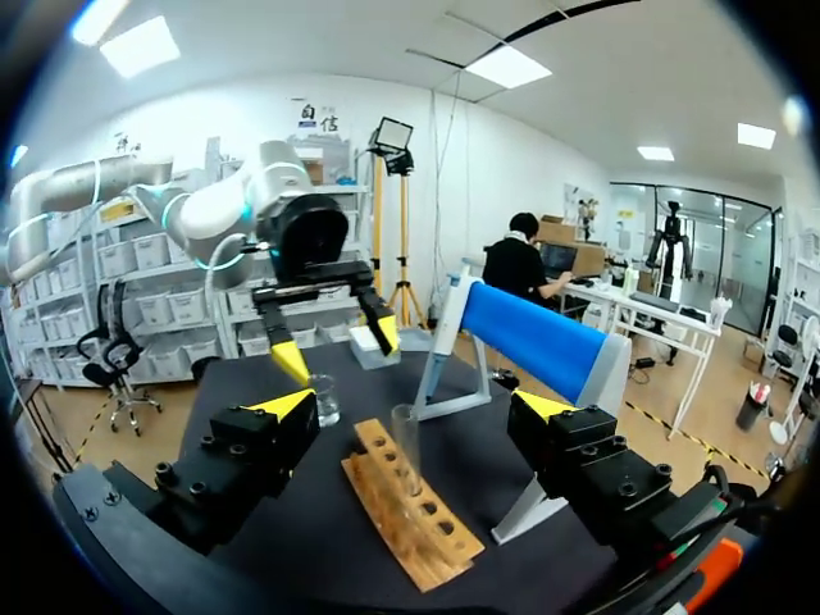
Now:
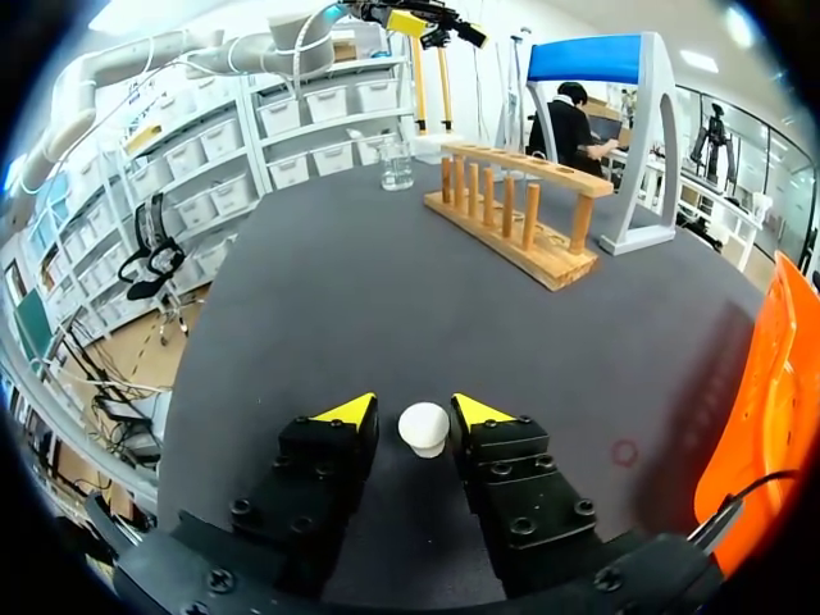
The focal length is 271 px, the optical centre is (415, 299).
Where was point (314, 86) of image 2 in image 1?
hidden
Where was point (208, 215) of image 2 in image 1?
[165, 319]
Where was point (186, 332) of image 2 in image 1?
[137, 430]
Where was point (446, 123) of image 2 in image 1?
[401, 259]
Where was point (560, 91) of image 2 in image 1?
[512, 226]
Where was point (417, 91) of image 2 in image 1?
[374, 226]
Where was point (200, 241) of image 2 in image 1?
[156, 338]
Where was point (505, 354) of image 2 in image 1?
out of view
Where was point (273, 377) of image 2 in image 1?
out of view
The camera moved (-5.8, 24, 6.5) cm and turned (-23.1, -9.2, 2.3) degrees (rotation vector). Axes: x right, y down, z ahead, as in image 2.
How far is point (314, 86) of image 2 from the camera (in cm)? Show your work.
Match in image 1: hidden, so can't triangulate
Estimated depth ≈ 155.6 cm
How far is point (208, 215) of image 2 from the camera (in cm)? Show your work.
Match in image 1: (165, 319)
Lens distortion: too large to triangulate
Estimated depth ≈ 146.2 cm
